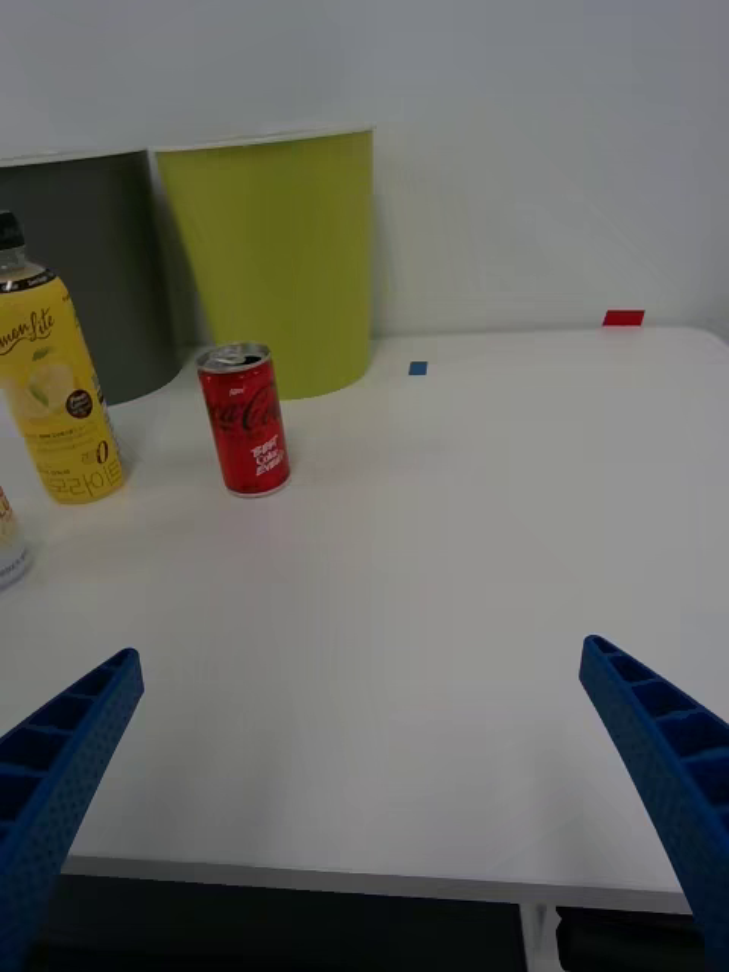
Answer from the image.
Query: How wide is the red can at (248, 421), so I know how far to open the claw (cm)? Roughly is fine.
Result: 5 cm.
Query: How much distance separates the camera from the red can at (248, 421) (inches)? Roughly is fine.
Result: 16 in.
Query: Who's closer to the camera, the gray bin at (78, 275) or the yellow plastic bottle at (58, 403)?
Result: The yellow plastic bottle.
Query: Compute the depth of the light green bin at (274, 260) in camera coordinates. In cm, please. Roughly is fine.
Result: 52 cm.
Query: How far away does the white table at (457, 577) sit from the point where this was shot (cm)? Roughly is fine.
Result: 36 cm.
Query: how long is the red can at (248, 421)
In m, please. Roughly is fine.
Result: 0.11 m.
